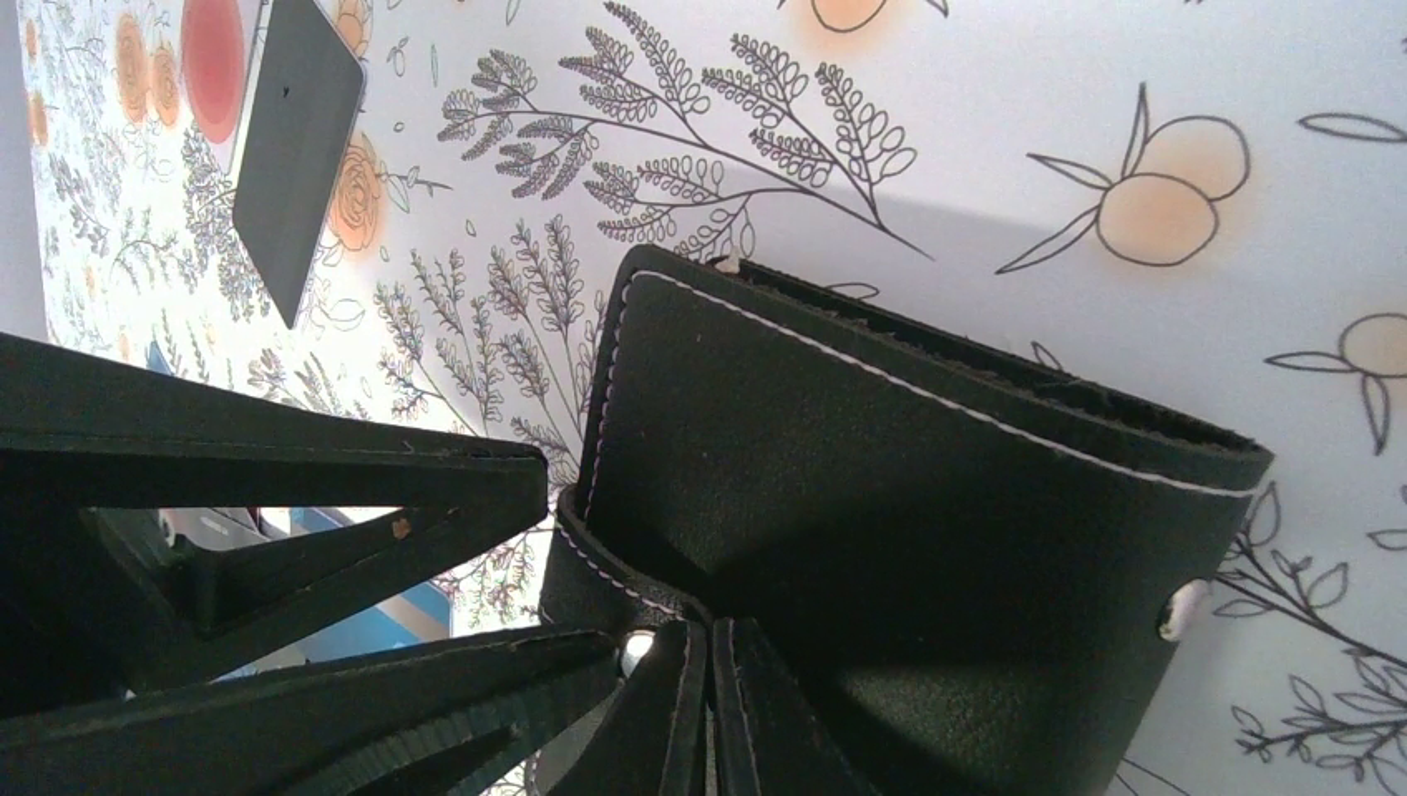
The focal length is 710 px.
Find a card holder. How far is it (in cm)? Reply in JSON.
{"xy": [866, 485], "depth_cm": 7.9}
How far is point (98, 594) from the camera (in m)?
0.100
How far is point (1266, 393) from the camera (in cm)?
6.9
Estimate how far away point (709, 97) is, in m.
0.106
